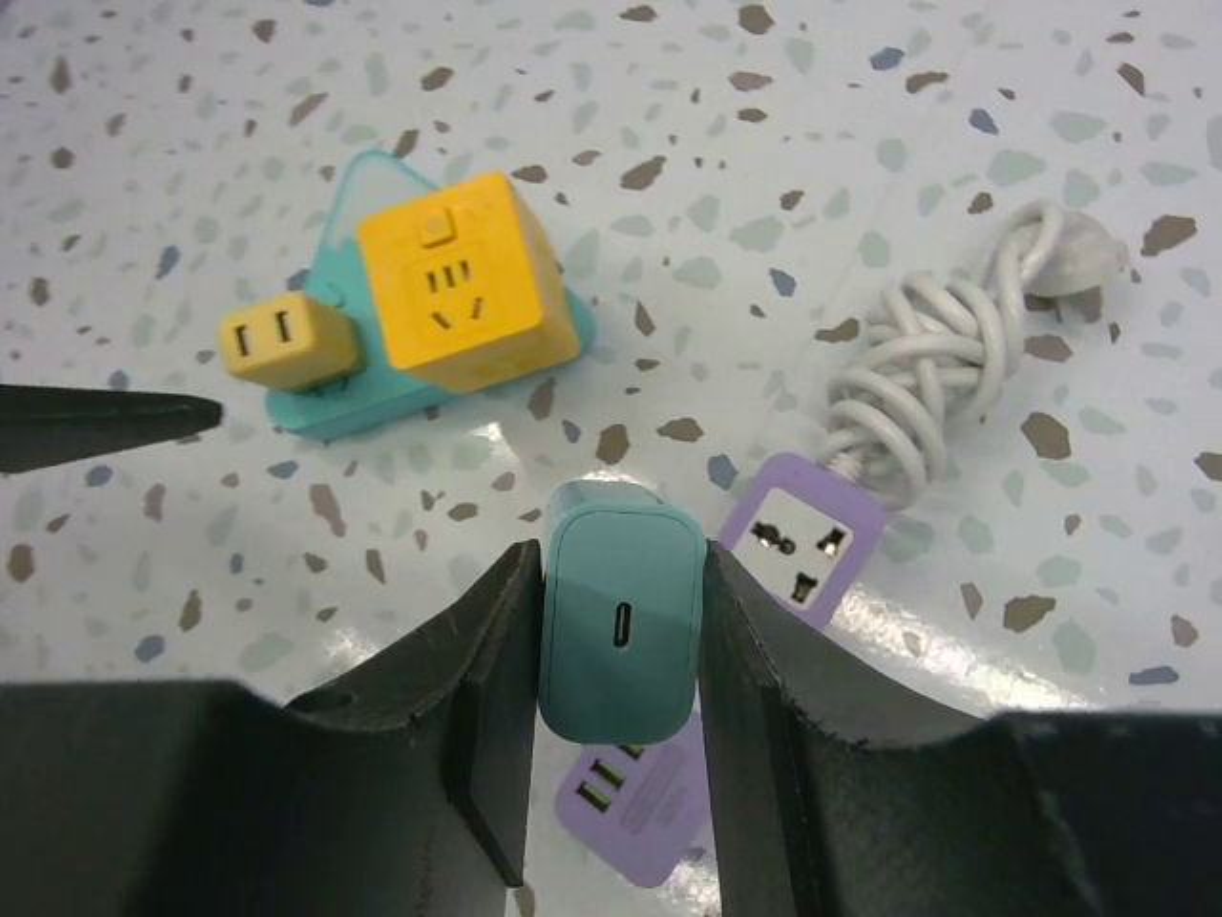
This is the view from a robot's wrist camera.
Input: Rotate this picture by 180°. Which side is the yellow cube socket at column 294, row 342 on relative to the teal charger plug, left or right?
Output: Right.
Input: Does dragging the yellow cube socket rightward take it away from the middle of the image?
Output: No.
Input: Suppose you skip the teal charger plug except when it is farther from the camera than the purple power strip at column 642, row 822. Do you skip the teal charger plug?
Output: Yes.
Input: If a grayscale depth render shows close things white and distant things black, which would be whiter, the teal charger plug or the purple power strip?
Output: The teal charger plug.
